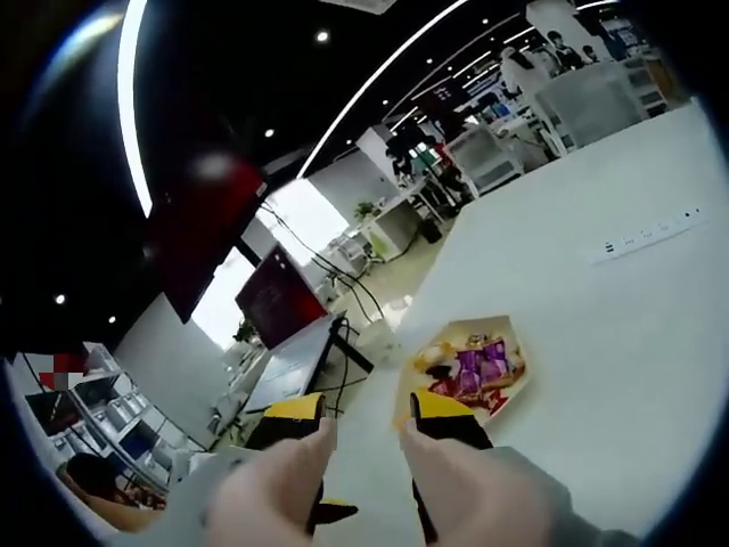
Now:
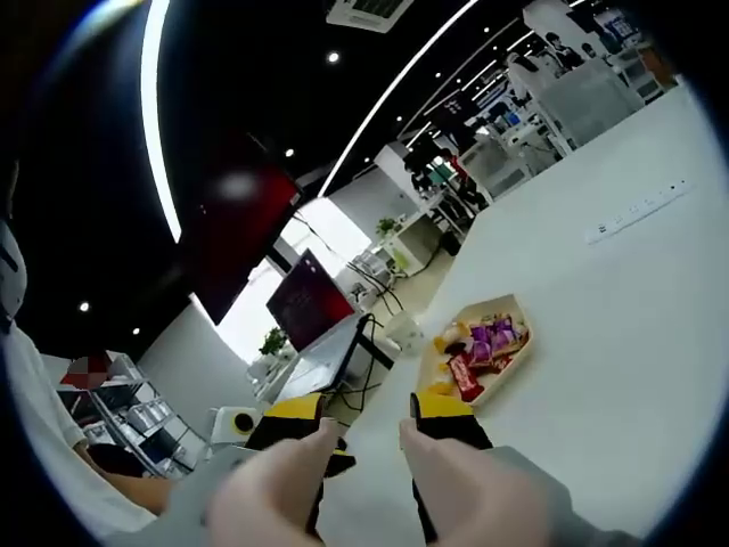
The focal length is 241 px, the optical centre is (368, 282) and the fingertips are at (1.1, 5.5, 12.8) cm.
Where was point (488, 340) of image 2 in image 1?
[477, 369]
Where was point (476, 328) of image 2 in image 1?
[463, 352]
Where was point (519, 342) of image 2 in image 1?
[513, 375]
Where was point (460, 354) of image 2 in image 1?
[444, 382]
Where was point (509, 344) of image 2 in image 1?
[501, 377]
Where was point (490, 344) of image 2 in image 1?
[479, 374]
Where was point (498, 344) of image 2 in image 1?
[488, 376]
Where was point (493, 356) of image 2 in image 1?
[483, 387]
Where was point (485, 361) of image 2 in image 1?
[473, 394]
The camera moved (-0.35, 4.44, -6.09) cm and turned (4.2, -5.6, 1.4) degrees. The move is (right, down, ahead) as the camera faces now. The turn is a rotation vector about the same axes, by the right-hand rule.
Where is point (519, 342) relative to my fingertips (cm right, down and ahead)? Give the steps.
Match in image 1: (513, 375)
Lens distortion: too large to triangulate
Estimated depth ≈ 27.5 cm
Right of the camera ≈ 20.7 cm
Down from the camera ≈ 8.2 cm
Offset = (right, down, depth) - fingertips = (20.7, 8.2, 27.5) - (1.1, 5.5, 12.8) = (19.6, 2.7, 14.7) cm
Would closing now pinch that exact spot? no
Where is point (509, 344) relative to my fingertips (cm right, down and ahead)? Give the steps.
Match in image 1: (501, 377)
Lens distortion: too large to triangulate
Estimated depth ≈ 28.3 cm
Right of the camera ≈ 19.4 cm
Down from the camera ≈ 8.6 cm
Offset = (right, down, depth) - fingertips = (19.4, 8.6, 28.3) - (1.1, 5.5, 12.8) = (18.3, 3.1, 15.5) cm
Would closing now pinch that exact spot? no
